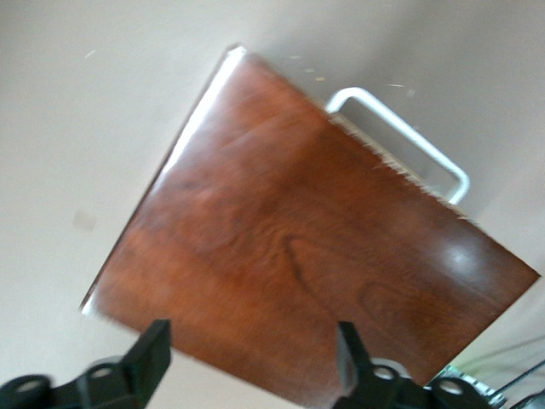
Query: What's the distance from my viewpoint to pixel <429, 347>? Report lengths in inches. Digits only.
Result: 13
Query: Could you estimate how far pixel <422, 339> is from the camera? Report lengths in inches. Digits only.
Result: 13
Query: the depth at pixel <266, 33>? Report lengths in inches. Digits only.
Result: 16
Query: Out of pixel <286, 83> and pixel <150, 165>, which is closer in?
Result: pixel <286, 83>
Query: Which of pixel <318, 166> and pixel <502, 60> is the camera farther from?
Result: pixel <502, 60>
Query: I need the actual distance from pixel <502, 60> to pixel <422, 339>, not the on-screen one. Report lengths in inches. Digits only.
Result: 15
Query: Checking: how far is pixel <266, 33> from pixel <286, 83>? Report lengths in inches. Digits only.
Result: 8
